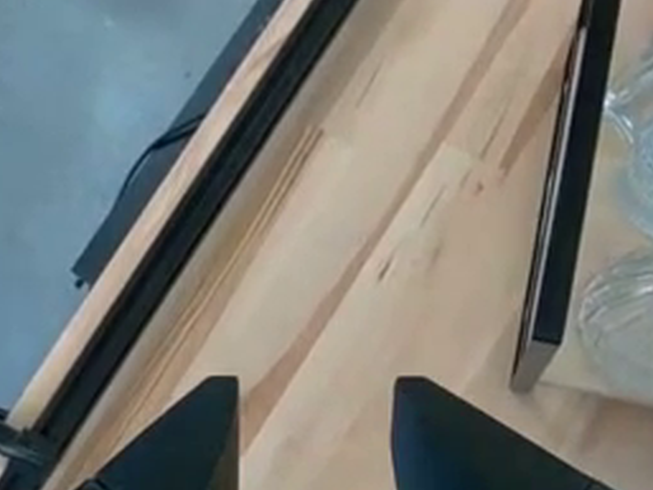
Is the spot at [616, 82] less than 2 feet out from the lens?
yes
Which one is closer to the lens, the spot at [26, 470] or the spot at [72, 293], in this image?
the spot at [26, 470]
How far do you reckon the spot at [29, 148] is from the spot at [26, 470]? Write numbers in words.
four feet
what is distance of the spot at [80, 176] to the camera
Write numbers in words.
five feet
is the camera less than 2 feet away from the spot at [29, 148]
no
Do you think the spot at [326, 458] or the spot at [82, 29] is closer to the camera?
the spot at [326, 458]
